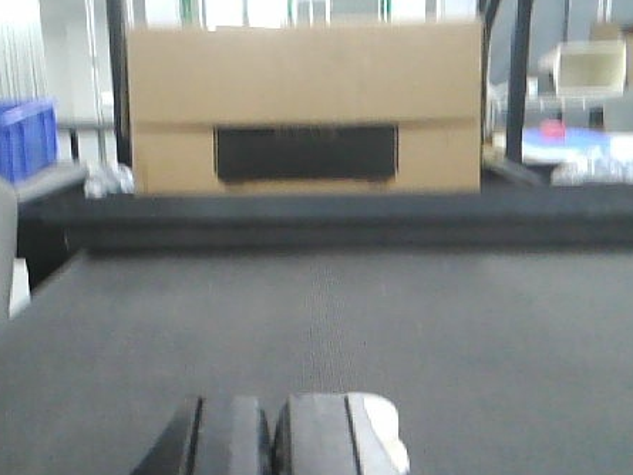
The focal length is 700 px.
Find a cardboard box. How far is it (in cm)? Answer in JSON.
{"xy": [293, 84], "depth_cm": 88.9}
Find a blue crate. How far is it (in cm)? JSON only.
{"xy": [6, 138], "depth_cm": 144.7}
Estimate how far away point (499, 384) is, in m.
0.52
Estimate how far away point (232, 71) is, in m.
0.89
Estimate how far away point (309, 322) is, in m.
0.66
